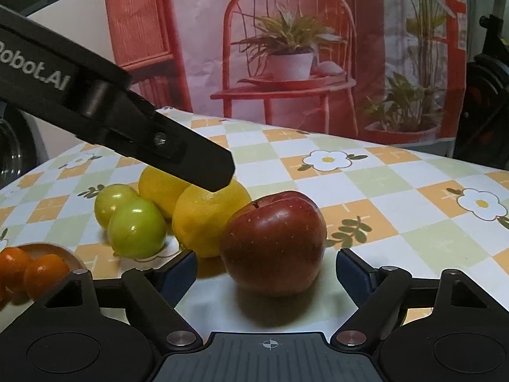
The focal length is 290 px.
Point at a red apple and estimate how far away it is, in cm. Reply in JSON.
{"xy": [272, 244], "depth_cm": 14.0}
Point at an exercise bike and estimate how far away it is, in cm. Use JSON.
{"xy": [504, 123], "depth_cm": 80.6}
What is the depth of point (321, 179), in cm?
29.3
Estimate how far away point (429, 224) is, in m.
0.212
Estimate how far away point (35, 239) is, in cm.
23.8
